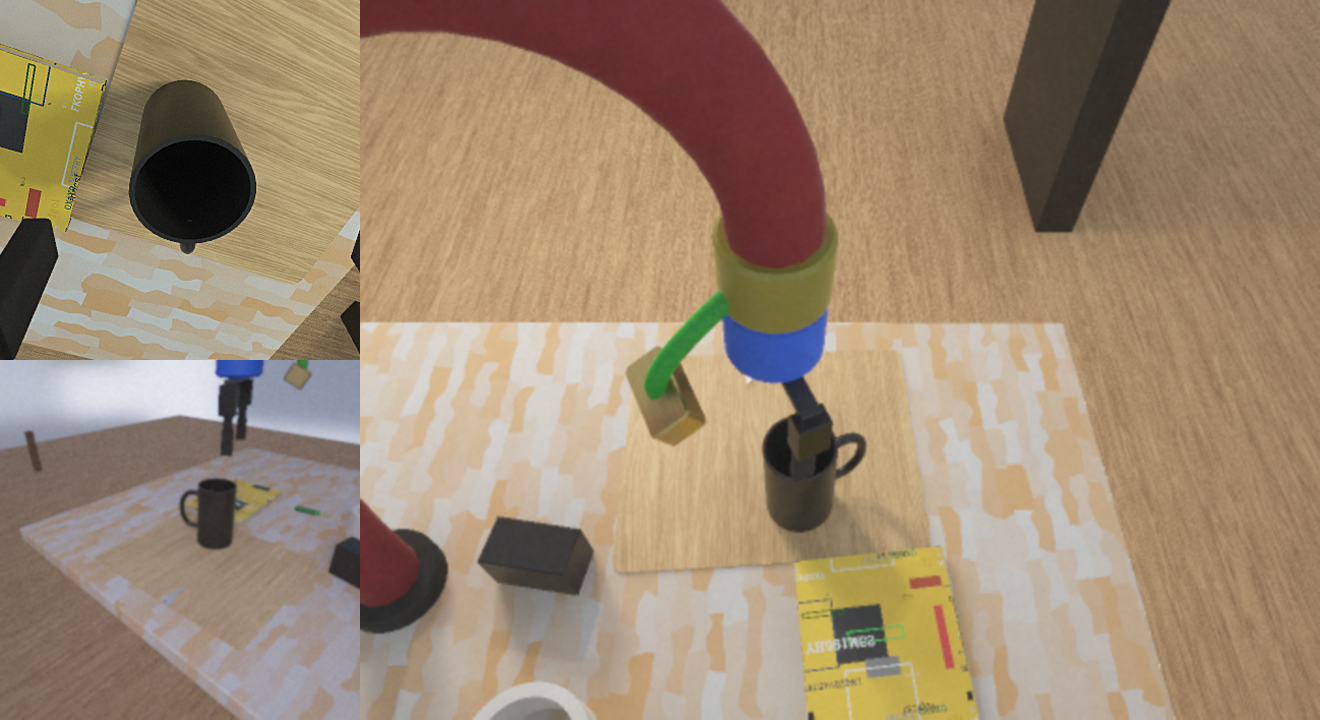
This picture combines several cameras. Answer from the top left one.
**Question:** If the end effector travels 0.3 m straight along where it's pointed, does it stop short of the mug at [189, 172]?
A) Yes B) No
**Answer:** B

